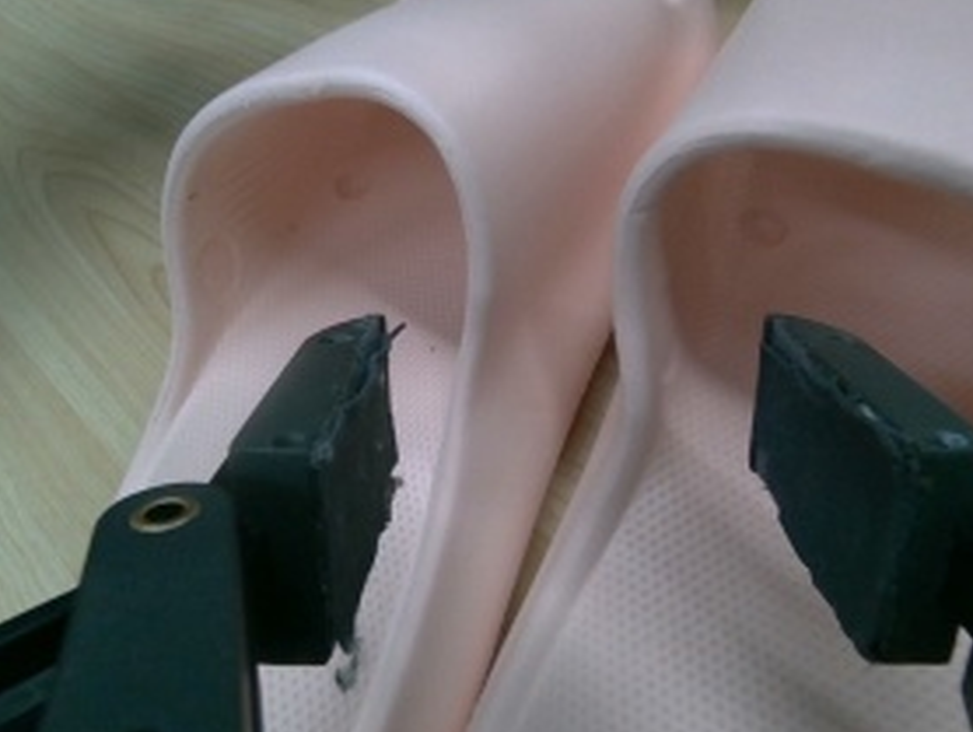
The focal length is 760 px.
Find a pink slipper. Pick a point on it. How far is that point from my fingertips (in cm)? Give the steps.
Where the fingertips would meet: pixel (573, 376), depth ≈ 11.2 cm
Pink slipper: pixel (495, 162), depth ≈ 13.7 cm
Forward = object depth - fingertip depth = 13.7 - 11.2 = 2.5 cm
Right of the fingertips ≈ -1.2 cm
Down from the fingertips ≈ -3.7 cm
Distance = sqrt(forward^2 + right^2 + down^2) = sqrt(2.5^2 + (-1.2)^2 + (-3.7)^2) = 4.6 cm
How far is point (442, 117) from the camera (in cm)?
13.2
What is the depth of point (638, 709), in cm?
14.2
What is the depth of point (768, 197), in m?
0.183
